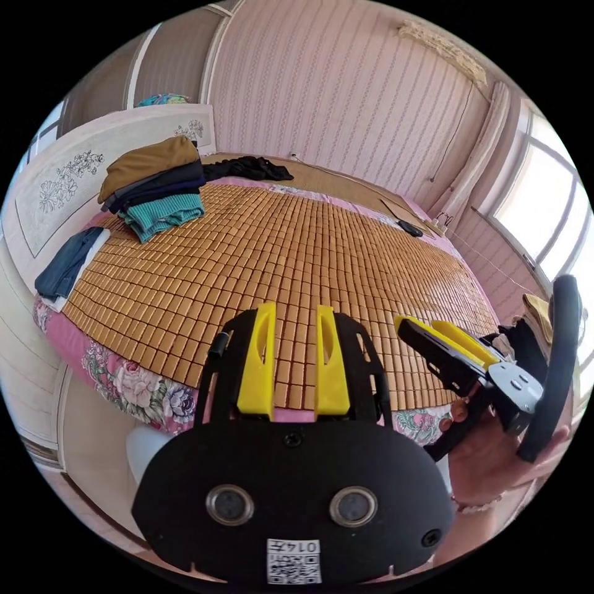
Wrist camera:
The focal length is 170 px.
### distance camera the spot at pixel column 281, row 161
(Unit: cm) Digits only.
124.5

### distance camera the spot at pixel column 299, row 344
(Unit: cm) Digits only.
30.8

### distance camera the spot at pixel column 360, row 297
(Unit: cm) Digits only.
41.4

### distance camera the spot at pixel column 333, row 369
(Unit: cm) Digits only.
7.6

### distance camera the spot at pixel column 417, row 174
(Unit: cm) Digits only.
125.3

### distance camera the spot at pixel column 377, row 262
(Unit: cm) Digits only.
52.7

